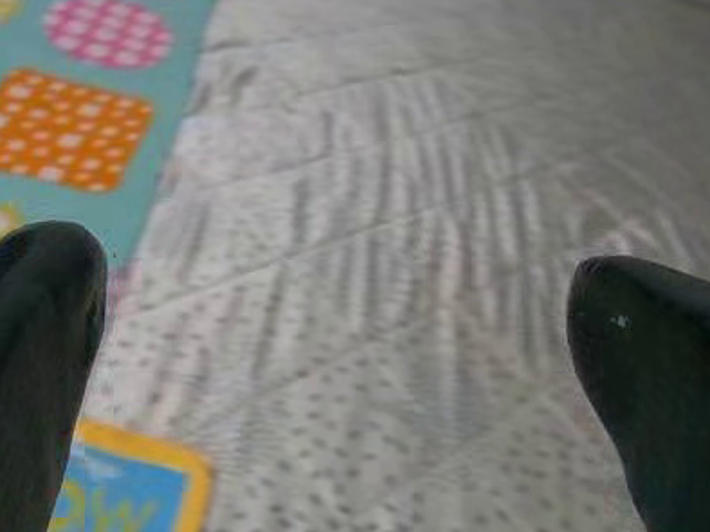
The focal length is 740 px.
The surface at column 112, row 403 sits 0.432 meters from the camera.
In this photo, of the surface at column 193, row 442 and the surface at column 631, row 381, the more distant one is the surface at column 193, row 442.
Of the pair the surface at column 523, row 211 and the surface at column 611, row 366, the one farther out is the surface at column 523, row 211.
The estimated depth of the surface at column 384, row 327 from the camera is 0.549 meters.
The camera's distance to the surface at column 537, row 440 comes out to 0.525 meters.
